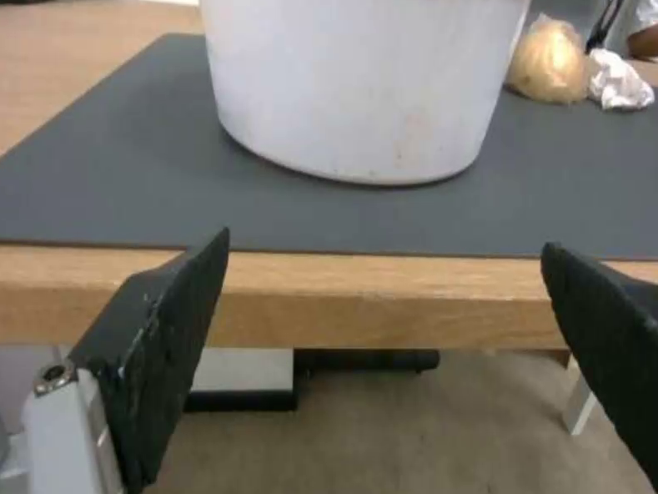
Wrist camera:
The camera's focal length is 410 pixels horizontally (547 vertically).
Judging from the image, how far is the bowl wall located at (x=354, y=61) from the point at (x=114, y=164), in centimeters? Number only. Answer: 13.1
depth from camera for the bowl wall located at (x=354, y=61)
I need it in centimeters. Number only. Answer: 18.7
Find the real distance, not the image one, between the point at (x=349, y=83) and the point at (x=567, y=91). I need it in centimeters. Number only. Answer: 32.8
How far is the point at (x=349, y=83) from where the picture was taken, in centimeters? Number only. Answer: 19.2
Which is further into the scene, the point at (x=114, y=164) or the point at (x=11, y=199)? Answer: point at (x=114, y=164)
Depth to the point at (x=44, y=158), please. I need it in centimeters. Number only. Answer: 21.6
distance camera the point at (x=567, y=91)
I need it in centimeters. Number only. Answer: 40.8
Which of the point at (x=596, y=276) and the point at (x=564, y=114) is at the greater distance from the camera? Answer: point at (x=564, y=114)
